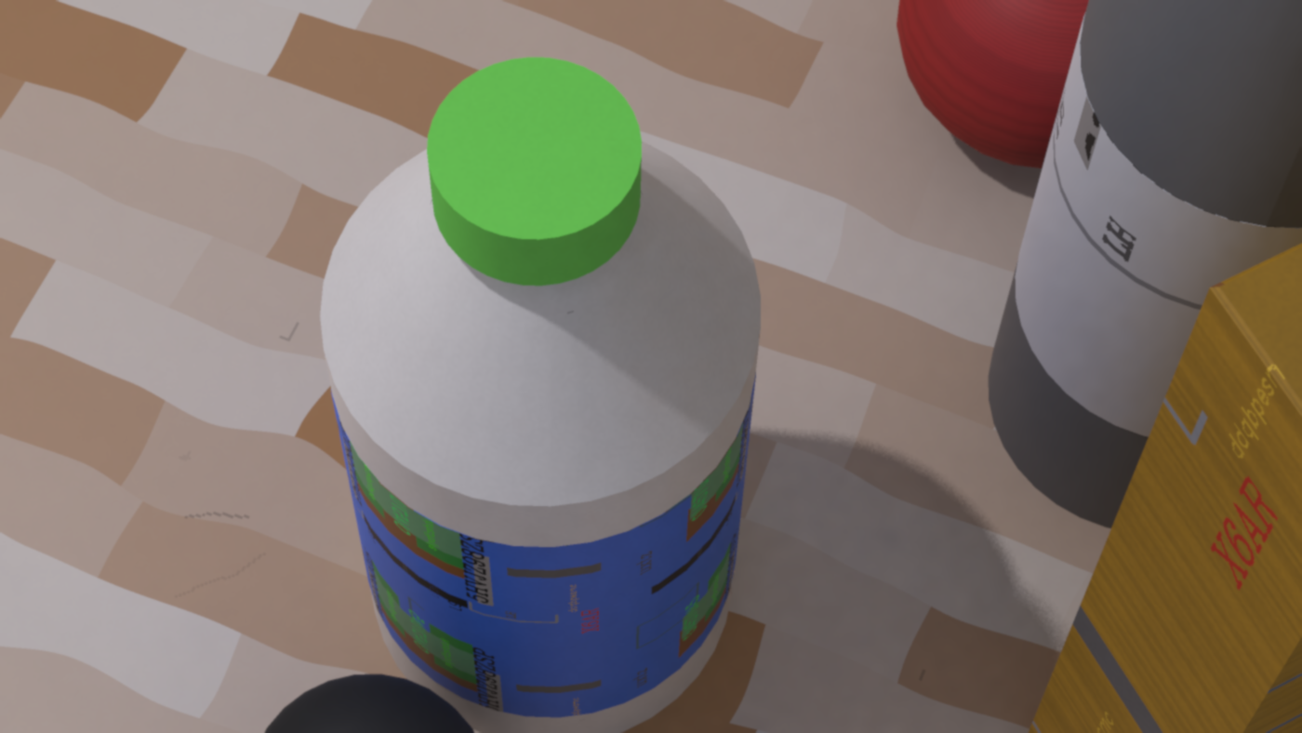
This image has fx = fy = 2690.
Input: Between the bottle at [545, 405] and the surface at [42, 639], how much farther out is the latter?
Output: 4.3 inches
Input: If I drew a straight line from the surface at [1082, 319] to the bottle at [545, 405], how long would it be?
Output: 4.5 inches
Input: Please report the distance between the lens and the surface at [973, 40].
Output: 20.2 inches
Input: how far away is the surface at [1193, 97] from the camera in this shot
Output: 15.5 inches
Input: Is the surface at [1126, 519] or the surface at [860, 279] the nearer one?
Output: the surface at [1126, 519]
